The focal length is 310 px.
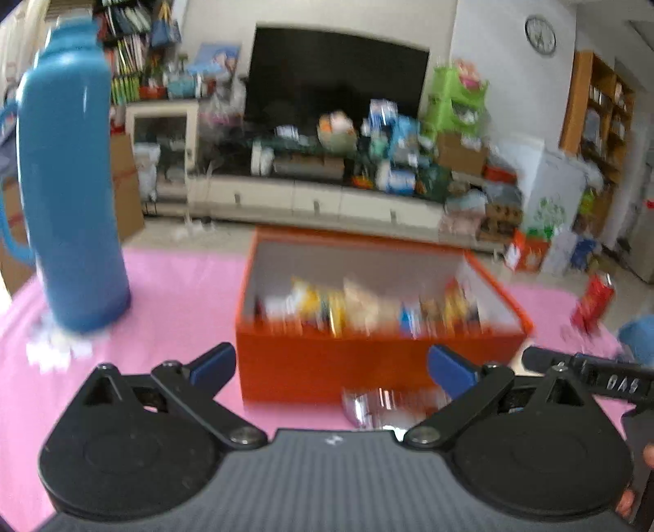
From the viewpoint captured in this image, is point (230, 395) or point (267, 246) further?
point (267, 246)

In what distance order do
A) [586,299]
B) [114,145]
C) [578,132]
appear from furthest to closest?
1. [578,132]
2. [114,145]
3. [586,299]

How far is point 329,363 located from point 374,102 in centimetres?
166.2

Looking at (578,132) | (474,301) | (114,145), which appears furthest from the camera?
(578,132)

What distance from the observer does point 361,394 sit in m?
0.25

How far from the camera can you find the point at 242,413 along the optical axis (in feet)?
0.80

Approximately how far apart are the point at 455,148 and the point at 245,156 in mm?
1165

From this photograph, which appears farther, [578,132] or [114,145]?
[578,132]

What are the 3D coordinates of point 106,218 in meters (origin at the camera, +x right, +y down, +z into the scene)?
(-0.257, -0.058, 0.265)

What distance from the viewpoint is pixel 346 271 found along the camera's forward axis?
379 mm

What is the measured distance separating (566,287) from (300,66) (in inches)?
85.20

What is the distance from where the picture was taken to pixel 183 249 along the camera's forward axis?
125.2 centimetres

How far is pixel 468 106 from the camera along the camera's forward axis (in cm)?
160.3

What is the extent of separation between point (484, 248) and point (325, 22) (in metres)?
1.81

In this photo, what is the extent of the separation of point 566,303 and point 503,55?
6.828 feet

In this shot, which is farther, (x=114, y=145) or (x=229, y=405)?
(x=114, y=145)

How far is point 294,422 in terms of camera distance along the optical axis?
0.804ft

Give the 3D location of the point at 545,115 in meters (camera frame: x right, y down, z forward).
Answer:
(1.666, -1.252, 1.796)

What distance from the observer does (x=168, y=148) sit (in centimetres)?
141.4

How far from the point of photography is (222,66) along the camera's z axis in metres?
1.55

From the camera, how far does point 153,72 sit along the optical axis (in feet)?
4.22

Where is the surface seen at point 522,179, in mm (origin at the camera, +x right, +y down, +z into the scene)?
(1165, -576, 1606)

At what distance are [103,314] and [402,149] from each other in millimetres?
1515
